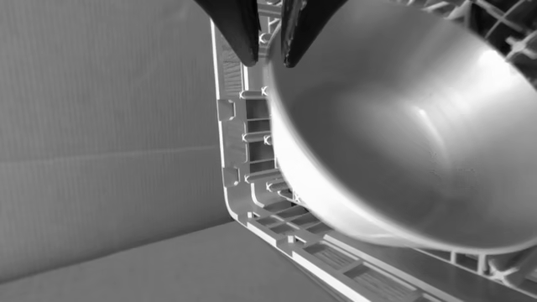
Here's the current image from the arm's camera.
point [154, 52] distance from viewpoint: 52.9cm.
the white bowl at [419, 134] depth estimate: 13.4cm.
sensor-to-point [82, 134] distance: 48.8cm.
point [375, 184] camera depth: 11.8cm.
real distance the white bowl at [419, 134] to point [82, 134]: 54.5cm.
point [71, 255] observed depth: 50.7cm.
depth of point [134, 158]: 54.1cm.
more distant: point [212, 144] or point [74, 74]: Point [212, 144].
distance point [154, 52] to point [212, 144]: 22.1cm.
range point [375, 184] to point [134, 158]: 53.0cm.
